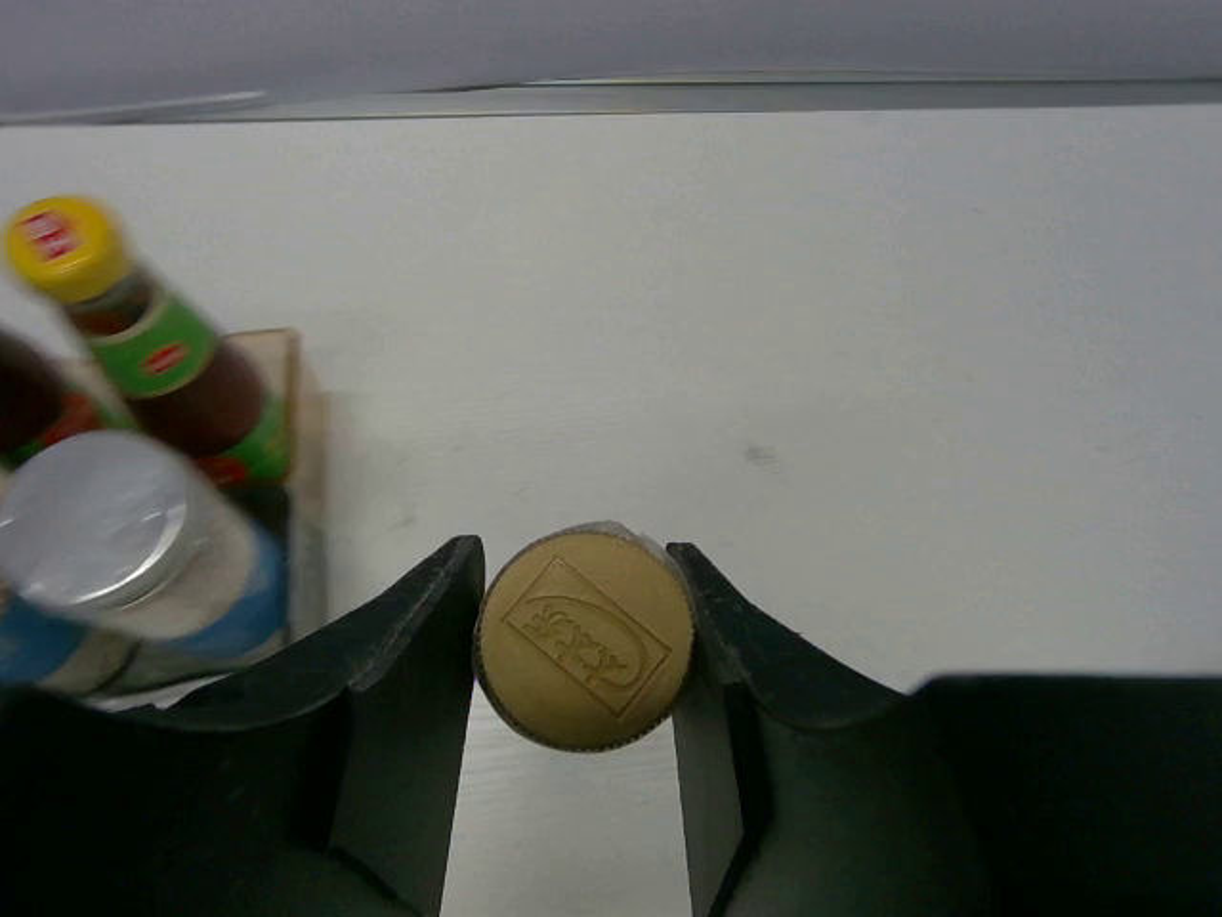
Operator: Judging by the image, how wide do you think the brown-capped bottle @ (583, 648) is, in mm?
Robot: 30
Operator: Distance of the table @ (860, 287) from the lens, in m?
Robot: 0.464
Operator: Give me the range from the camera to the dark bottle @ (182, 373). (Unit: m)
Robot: 0.270
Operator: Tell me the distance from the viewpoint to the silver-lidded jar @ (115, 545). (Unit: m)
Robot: 0.225
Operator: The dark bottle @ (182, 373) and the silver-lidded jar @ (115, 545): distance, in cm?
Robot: 7.4
